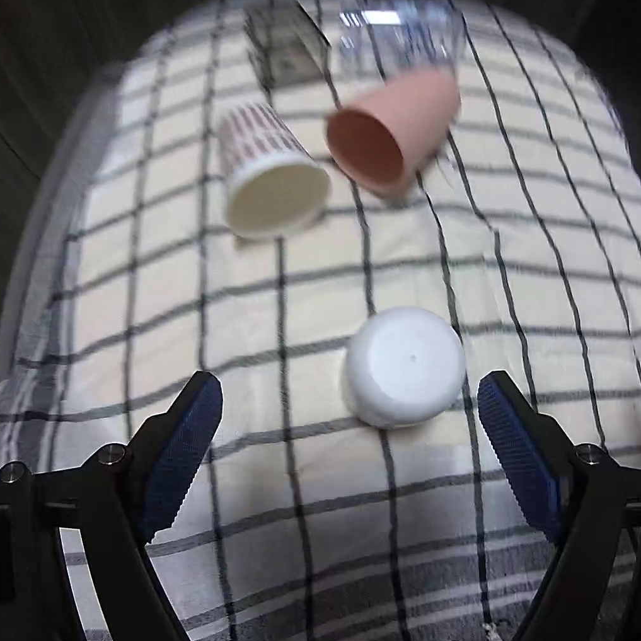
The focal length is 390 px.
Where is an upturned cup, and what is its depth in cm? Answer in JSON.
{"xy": [405, 374], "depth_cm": 18.3}
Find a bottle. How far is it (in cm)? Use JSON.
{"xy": [397, 36], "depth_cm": 31.7}
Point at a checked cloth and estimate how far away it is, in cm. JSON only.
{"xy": [544, 250], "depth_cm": 29.5}
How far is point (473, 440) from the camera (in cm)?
23.4
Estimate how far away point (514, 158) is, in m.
0.333
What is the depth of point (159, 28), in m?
0.816
